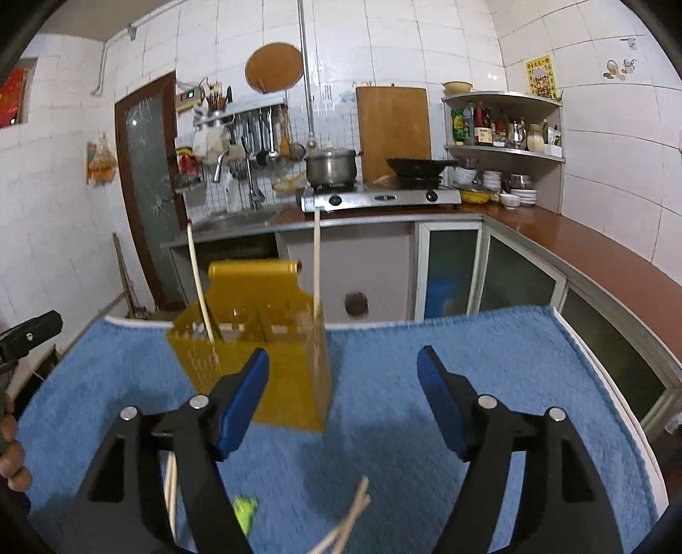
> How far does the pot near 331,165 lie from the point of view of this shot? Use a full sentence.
The estimated depth of the pot near 331,165 from the camera is 111.2 centimeters.
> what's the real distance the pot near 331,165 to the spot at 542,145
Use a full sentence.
distance from the pot near 331,165 to the spot at 542,145 is roughly 111.6 centimeters
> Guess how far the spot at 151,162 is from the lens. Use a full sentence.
The distance between the camera and the spot at 151,162 comes out to 140.4 centimeters.
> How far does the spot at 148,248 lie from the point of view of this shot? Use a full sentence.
The camera is separated from the spot at 148,248 by 171.3 centimeters.
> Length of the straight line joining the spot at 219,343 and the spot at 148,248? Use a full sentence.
A straight line from the spot at 219,343 to the spot at 148,248 would be 212.7 centimeters long.
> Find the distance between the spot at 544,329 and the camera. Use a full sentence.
Along the camera's viewing axis, the spot at 544,329 is 34.6 centimeters out.
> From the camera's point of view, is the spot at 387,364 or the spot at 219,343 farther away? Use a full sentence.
Seen from the camera, of the spot at 219,343 and the spot at 387,364 the further one is the spot at 387,364.
